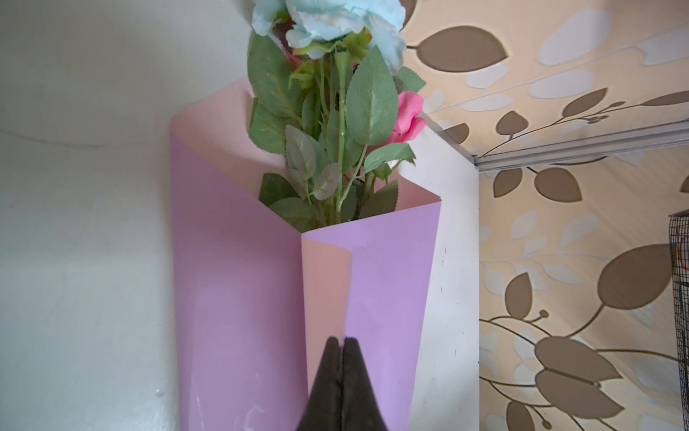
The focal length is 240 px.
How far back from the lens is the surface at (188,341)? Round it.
6 in
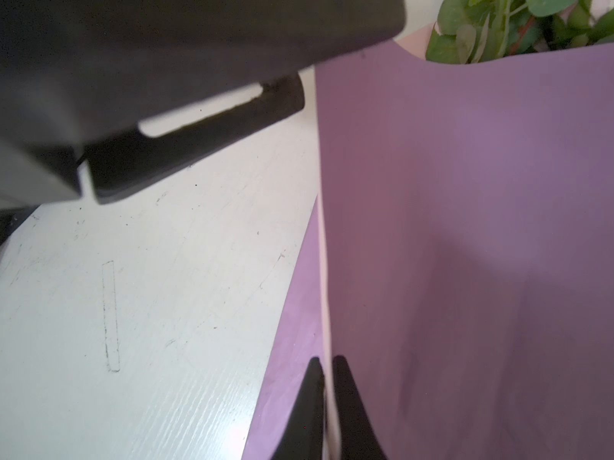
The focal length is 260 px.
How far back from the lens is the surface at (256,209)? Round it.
9 in
